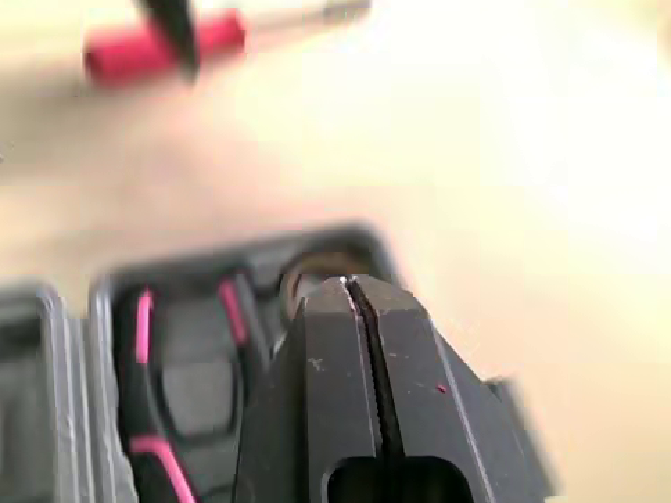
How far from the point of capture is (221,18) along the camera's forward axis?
29.0cm

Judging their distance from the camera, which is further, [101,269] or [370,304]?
[101,269]

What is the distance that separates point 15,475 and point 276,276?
0.382ft

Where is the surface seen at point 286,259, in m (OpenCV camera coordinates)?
(-0.021, 0.004, 0.225)

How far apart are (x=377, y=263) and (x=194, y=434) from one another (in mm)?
98

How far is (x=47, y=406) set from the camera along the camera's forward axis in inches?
7.36

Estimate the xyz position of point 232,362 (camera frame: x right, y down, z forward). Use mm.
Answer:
(-40, 43, 209)

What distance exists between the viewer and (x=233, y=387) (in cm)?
20.4

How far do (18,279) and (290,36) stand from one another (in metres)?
0.194

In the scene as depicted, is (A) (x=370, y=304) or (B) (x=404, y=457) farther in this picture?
(A) (x=370, y=304)

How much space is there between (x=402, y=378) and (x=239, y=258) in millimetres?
162

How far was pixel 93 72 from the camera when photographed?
0.268 m

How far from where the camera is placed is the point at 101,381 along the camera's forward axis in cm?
18.9

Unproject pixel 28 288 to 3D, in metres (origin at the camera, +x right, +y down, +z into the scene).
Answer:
(-0.115, 0.014, 0.196)

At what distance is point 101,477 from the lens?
172 millimetres

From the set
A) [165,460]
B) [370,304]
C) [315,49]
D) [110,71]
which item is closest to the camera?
[370,304]

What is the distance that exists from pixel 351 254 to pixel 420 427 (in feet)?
0.559

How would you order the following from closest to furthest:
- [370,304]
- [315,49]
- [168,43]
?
[370,304] → [168,43] → [315,49]

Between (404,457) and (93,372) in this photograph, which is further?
(93,372)

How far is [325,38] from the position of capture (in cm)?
31.4

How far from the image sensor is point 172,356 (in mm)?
207

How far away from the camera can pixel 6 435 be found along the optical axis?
0.182 meters
